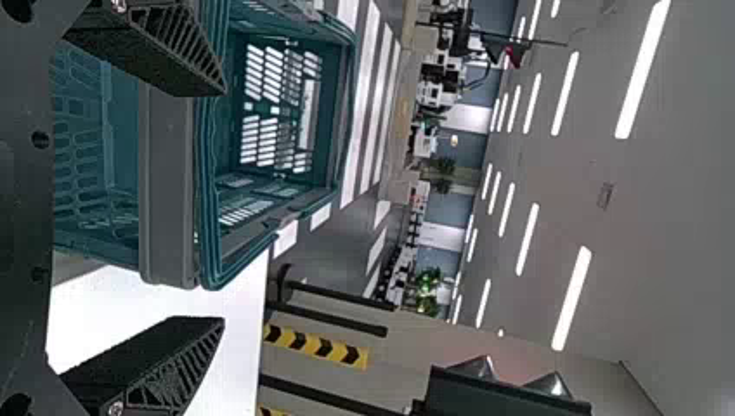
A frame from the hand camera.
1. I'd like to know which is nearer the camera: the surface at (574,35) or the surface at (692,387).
surface at (692,387)
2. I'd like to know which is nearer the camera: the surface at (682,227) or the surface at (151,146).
surface at (151,146)
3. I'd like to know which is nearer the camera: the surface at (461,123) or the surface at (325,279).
surface at (325,279)
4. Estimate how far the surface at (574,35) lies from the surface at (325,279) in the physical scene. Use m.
5.47
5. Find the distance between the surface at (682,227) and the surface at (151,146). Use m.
3.28
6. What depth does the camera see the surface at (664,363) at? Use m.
2.45
